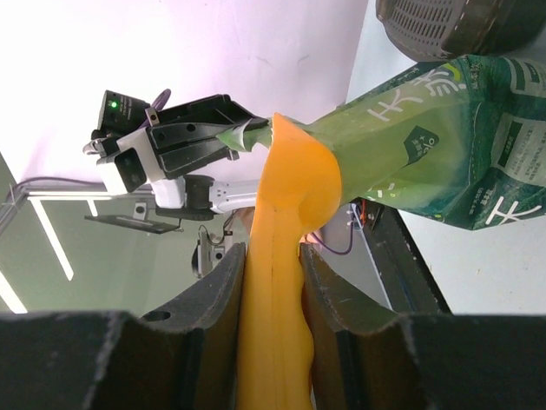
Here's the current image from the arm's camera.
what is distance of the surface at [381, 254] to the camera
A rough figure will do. ~64 centimeters
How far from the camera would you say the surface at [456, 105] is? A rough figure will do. ~22 centimeters
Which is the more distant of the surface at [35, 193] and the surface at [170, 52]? the surface at [35, 193]
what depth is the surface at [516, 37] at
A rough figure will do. ~32 centimeters
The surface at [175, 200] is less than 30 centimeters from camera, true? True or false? false
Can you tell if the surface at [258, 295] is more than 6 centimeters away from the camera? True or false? true
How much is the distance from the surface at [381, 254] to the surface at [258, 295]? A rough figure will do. ~58 centimeters
